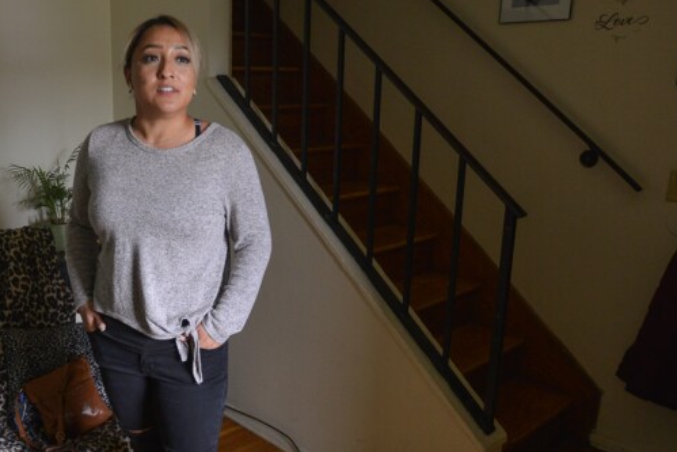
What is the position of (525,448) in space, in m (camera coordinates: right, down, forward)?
(0.67, 0.81, 2.36)

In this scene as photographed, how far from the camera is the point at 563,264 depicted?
102 inches

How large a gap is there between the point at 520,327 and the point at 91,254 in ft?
6.08

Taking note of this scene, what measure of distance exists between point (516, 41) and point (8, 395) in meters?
2.30

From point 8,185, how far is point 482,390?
217 centimetres

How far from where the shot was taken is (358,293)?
206cm

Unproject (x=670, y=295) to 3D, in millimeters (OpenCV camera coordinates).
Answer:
(1066, 224, 2143)

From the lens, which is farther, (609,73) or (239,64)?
(239,64)

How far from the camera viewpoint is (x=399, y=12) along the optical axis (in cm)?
287

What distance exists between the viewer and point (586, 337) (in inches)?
102

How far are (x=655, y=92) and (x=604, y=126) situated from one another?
0.65 feet

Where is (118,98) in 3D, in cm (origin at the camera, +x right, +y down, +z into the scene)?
(-107, -62, 286)

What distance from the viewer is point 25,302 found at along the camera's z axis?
2.01 meters

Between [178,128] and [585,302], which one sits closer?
[178,128]

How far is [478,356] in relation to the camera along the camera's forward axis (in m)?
2.41

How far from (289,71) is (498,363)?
71.9 inches

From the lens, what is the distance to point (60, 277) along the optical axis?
6.89 ft

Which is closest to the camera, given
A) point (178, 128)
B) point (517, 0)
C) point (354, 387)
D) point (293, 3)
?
point (178, 128)

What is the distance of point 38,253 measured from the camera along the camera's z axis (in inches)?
82.1

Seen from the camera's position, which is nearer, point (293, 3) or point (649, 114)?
point (649, 114)

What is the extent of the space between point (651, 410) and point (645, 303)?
41 cm

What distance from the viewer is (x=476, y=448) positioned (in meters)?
1.86

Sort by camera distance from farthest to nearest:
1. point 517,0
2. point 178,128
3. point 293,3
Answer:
point 293,3, point 517,0, point 178,128
